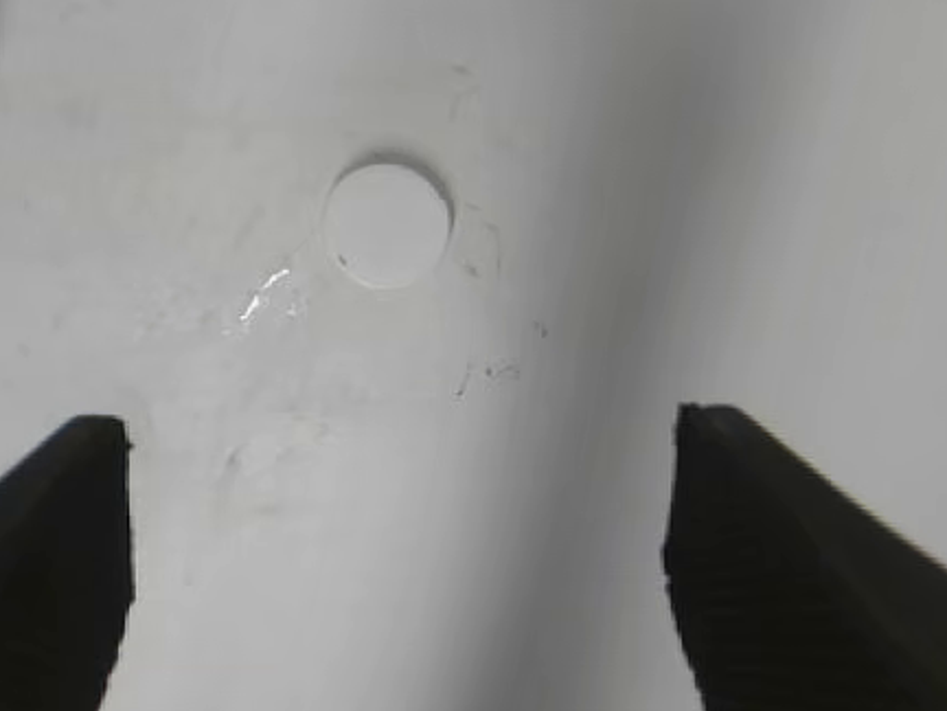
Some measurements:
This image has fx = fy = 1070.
Along the gripper's pointing direction, the small wet-looking glint near (255, 303) lies ahead of the fingertips by 202mm.
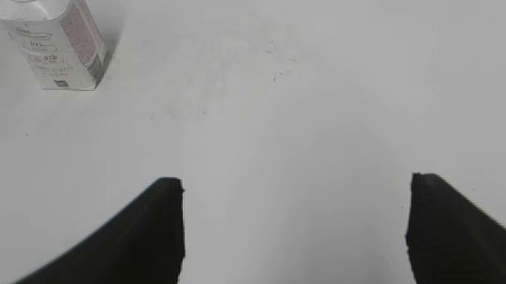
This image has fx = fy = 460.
Along the gripper's pointing direction, the bottle near (57, 33) lies ahead of the fingertips by 288mm.
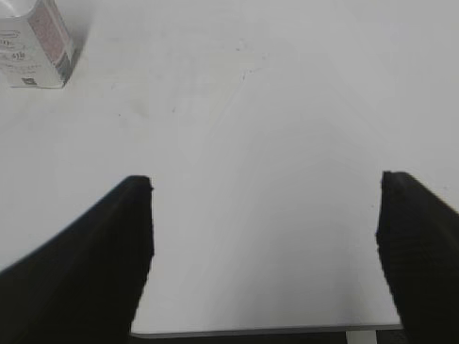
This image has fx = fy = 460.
Along the gripper's pointing direction, the bottle near (27, 34) lies ahead of the fingertips by 289mm.
